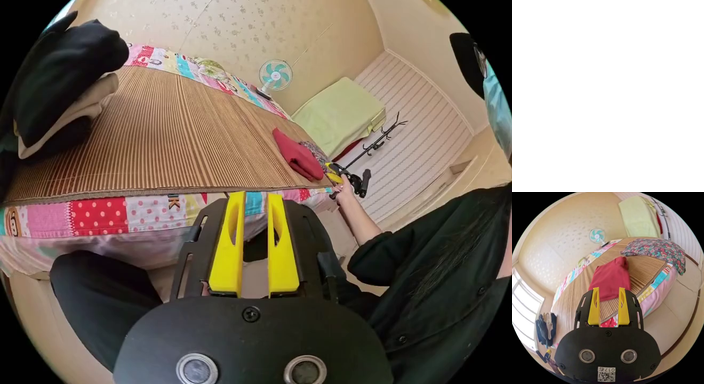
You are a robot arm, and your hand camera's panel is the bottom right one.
The camera sees the brown slatted bamboo mat at (571, 304) at a depth of 0.57 m.
The camera sees the surface at (571, 245) at a depth of 1.22 m.
The camera sees the surface at (647, 286) at a depth of 0.26 m.
The camera sees the surface at (579, 246) at a depth of 1.35 m.
The camera sees the surface at (572, 263) at a depth of 1.58 m.
The camera sees the surface at (563, 271) at a depth of 1.58 m.
